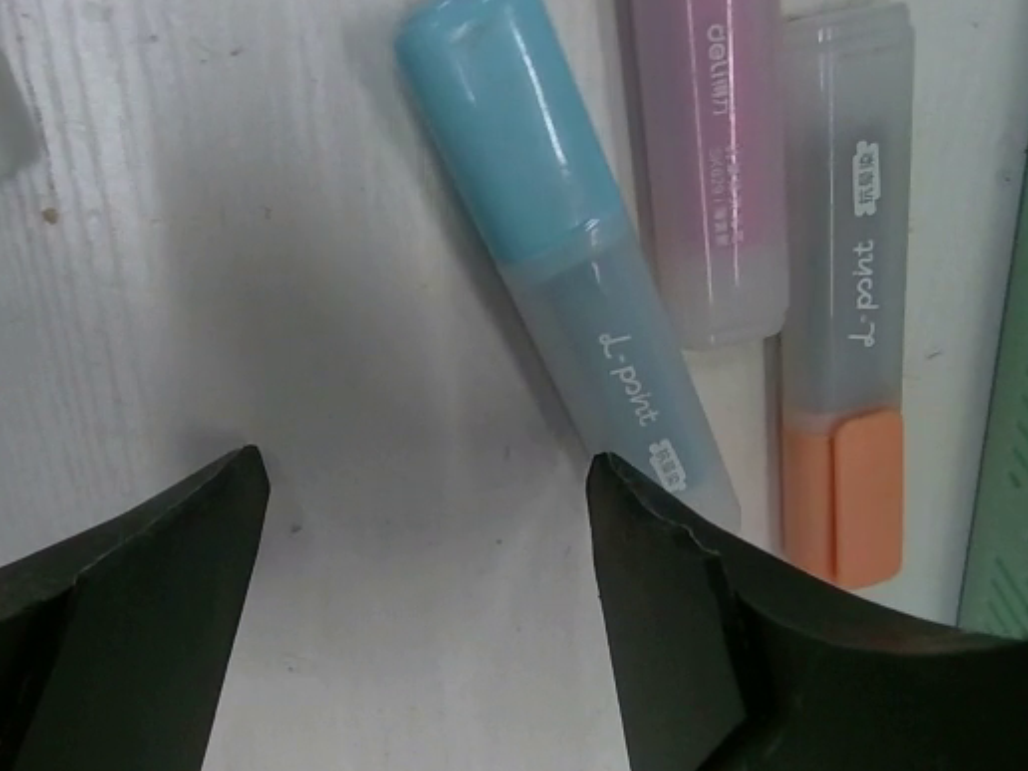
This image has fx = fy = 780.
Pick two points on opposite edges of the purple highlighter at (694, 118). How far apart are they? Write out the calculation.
Real span ≈ 2.4 cm
Opposite edges: (643, 121), (782, 115)
Span in the image = sqrt((782 - 643)^2 + (121 - 115)^2) = 139 px
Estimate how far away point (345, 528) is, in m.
0.159
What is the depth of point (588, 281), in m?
0.130
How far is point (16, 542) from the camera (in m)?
0.149
